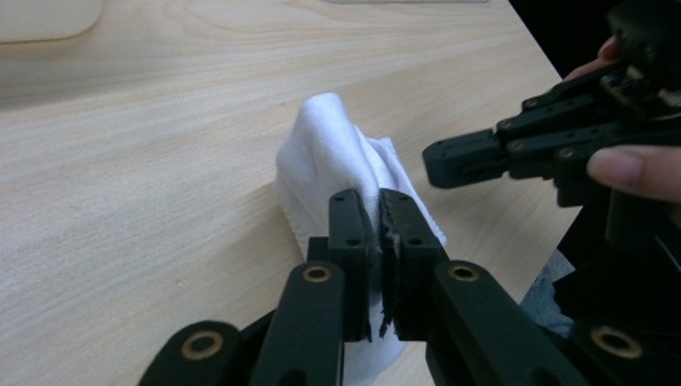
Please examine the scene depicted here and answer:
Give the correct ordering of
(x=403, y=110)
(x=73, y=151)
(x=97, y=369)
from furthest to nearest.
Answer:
(x=403, y=110) → (x=73, y=151) → (x=97, y=369)

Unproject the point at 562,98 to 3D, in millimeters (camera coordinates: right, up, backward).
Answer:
(121, 51, -188)

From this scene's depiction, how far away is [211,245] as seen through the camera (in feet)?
0.499

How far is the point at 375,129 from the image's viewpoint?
0.235 m

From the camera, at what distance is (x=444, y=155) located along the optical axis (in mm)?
191

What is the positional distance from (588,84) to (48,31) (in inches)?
10.05

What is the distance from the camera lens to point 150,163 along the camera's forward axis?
0.498ft

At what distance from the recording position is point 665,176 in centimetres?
14.3

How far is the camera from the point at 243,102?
188mm

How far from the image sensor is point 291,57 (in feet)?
0.719

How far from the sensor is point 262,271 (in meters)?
0.160

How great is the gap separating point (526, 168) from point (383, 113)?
4.11 inches

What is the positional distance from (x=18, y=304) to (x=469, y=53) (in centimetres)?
37.8

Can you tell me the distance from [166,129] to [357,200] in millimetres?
111

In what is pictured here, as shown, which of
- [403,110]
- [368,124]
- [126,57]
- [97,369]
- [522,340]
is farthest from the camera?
[403,110]

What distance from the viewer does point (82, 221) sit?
5.17 inches

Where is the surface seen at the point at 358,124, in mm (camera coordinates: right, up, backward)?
(12, 45, -229)

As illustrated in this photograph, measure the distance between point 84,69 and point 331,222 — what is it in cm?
14.2

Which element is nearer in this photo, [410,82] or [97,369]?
[97,369]

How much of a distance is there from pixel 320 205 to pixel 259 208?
53mm

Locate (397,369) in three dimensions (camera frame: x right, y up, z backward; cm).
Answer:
(2.9, -8.9, -17.7)

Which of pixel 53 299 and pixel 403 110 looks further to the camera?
pixel 403 110
